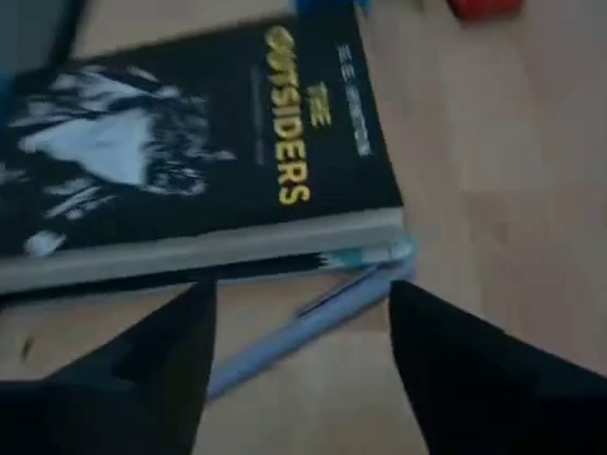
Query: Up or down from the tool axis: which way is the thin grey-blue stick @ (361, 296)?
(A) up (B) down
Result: (B)
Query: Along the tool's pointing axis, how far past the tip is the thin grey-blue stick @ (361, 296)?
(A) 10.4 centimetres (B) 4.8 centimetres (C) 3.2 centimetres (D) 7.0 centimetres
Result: (D)
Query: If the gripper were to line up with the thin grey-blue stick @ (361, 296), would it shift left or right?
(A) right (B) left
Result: (A)
